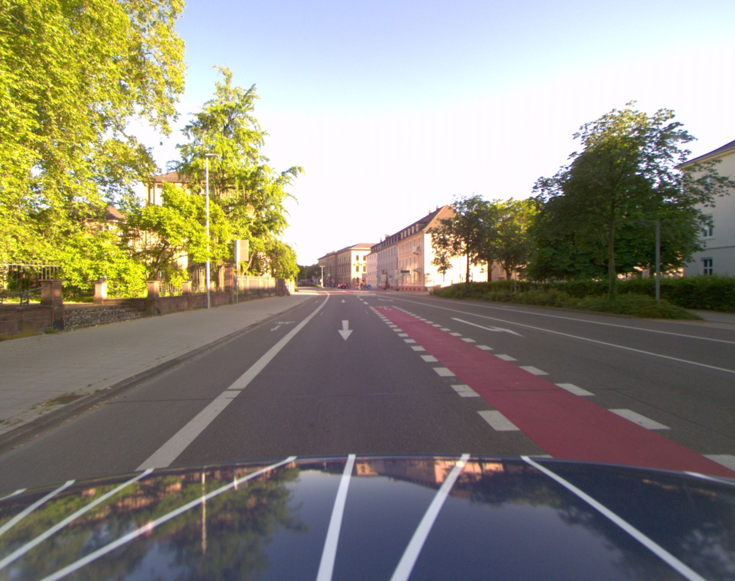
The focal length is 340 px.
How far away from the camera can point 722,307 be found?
701 inches

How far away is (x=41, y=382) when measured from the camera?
5212 mm

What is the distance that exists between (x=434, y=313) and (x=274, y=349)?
10.2 metres

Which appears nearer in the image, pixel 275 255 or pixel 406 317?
pixel 406 317

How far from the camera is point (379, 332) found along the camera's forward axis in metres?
11.0

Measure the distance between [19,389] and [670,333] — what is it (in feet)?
52.7

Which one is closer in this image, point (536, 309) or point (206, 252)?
point (206, 252)

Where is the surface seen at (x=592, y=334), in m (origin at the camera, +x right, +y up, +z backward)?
(6.82, -1.33, -10.59)

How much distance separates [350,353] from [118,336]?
23.0ft

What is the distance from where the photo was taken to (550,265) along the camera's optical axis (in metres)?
30.6

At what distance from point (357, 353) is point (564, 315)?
13.8 m

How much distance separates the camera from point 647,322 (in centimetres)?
1464

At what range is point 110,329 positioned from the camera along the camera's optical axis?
422 inches

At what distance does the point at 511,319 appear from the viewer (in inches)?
577

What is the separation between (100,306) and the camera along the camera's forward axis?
13.6 metres

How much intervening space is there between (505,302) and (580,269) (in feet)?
27.0

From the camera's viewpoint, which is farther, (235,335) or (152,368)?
(235,335)

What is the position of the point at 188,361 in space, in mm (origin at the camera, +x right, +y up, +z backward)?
(-3758, -1483, -6880)

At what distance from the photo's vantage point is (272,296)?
112ft

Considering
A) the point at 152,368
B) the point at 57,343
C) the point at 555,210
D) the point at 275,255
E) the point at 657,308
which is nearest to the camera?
the point at 152,368

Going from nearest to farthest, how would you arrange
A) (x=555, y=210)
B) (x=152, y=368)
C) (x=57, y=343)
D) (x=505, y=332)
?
(x=152, y=368), (x=57, y=343), (x=505, y=332), (x=555, y=210)

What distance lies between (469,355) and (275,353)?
14.6ft

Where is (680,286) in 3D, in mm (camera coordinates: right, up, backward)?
(16789, 233, -18958)
